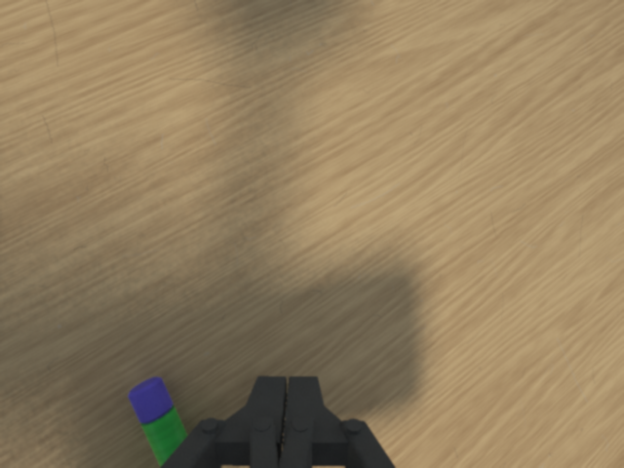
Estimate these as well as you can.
Report the point-to-point distance between the point at (248, 131) and the point at (414, 127).
1: 4.8 cm
2: 3.2 cm
3: 7.1 cm
3
Need to know if the point at (98, 110) is further from the camera than the point at (487, 156).
1: No
2: Yes
1
From the point at (503, 212), how far is the point at (487, 156)?
2.6 cm
Find the depth of the point at (503, 212).
1: 18.6 cm
2: 9.7 cm
1
How do the point at (414, 127) and the point at (77, 5) compare, which is closer to the camera?
1: the point at (414, 127)
2: the point at (77, 5)
2
